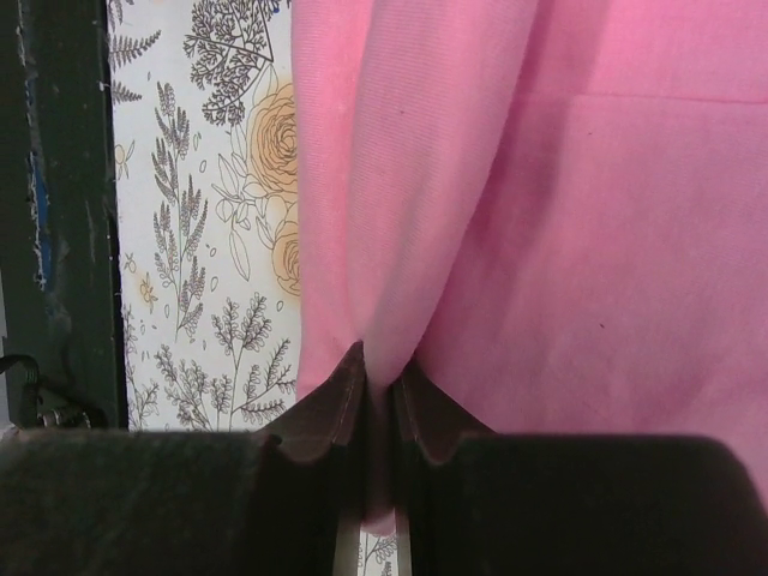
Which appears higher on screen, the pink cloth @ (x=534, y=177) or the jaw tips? The pink cloth @ (x=534, y=177) is higher in the image.
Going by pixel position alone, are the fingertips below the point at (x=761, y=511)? No.
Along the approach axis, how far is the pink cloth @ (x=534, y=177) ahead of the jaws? The pink cloth @ (x=534, y=177): 17 mm.
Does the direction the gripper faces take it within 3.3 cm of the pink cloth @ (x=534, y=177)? No.
